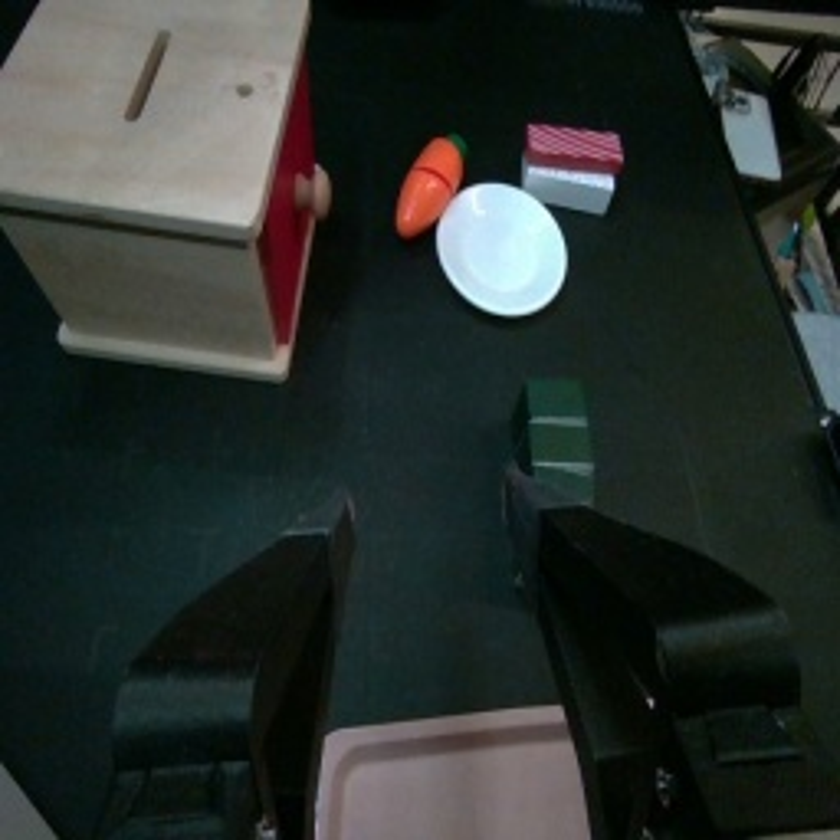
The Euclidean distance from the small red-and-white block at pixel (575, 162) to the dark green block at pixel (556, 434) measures 22.4 centimeters.
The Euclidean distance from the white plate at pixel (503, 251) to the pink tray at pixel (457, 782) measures 29.3 centimeters.
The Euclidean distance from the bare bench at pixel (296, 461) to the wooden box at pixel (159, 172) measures 14.6 centimeters.
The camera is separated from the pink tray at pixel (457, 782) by 26.3 centimeters.
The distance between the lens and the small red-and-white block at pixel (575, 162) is 43.8 centimeters.
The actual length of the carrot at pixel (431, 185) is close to 8.6 centimeters.
